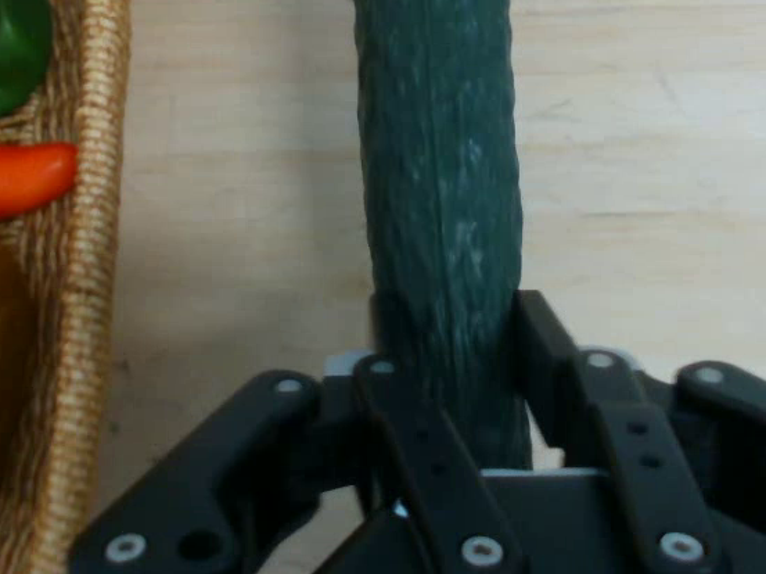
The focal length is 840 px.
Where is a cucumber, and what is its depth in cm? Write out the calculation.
Location: (431, 0)
Edges: (367, 192), (517, 185)
Apparent size = √((517 - 367)² + (192 - 185)²) = 150 px
Actual size ≈ 3.3 cm
Depth = focal length × actual size / apparent size = 840 × 3.3 / 150 = 18.5 cm
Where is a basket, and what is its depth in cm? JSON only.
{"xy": [78, 251], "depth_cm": 19.3}
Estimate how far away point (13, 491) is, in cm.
23.2
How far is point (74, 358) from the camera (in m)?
0.19
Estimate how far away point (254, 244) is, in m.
0.26
